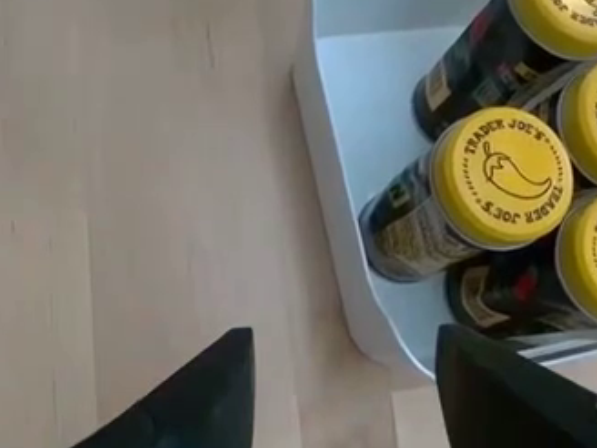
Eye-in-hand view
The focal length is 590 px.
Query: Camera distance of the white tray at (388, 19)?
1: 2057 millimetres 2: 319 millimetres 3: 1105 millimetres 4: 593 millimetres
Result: 2
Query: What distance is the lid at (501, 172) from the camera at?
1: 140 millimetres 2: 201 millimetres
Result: 2
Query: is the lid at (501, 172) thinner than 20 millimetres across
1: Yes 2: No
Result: 2
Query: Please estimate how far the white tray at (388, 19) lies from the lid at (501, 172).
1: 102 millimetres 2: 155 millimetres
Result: 2
